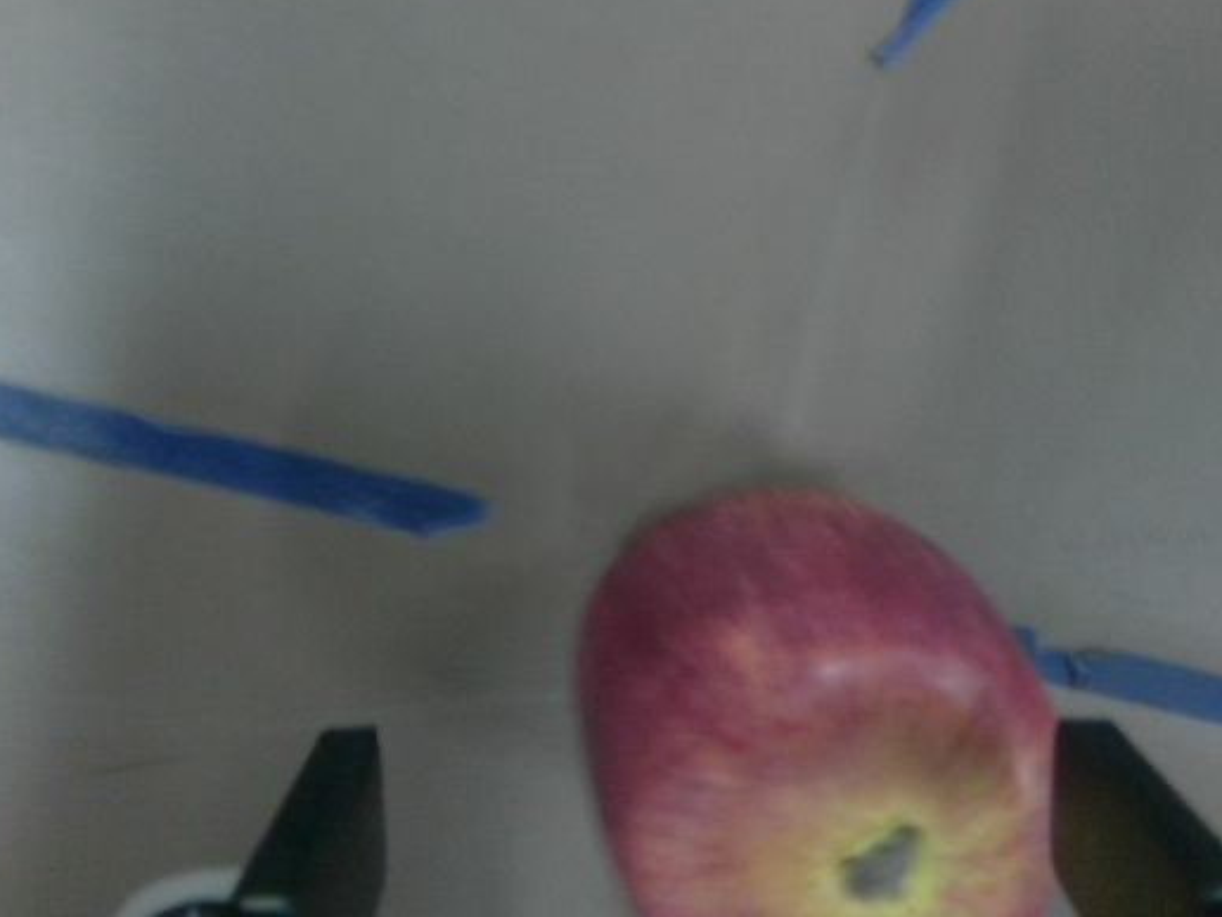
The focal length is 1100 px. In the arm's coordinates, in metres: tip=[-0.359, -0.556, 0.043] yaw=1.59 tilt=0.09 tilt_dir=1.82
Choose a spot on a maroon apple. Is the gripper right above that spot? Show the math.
Maroon apple: at (820, 721)
Where the gripper would land: (709, 746)
Offset right in the image ≈ 0.012 m
Offset up in the image ≈ 0.010 m
Image right, in the arm's axes = (cos(yaw), sin(yaw)) = (cos(1.59), sin(1.59)) = (-0.019, 1.000)
Image up, in the arm's axes = (-sin(yaw), cos(yaw)) = (-1.000, -0.019)
Move = offset right × image right + offset up × image up = 0.012 × (-0.019, 1.000) + 0.010 × (-1.000, -0.019) = (-0.010, 0.012) m
New position = tip + move = (-0.359, -0.556) + (-0.010, 0.012) = (-0.369, -0.544) m
Distance to move = √((-0.010)² + 0.012²) = 0.016 m
Lined up (within 0.02 m)? 0.016 < 0.02, so yes
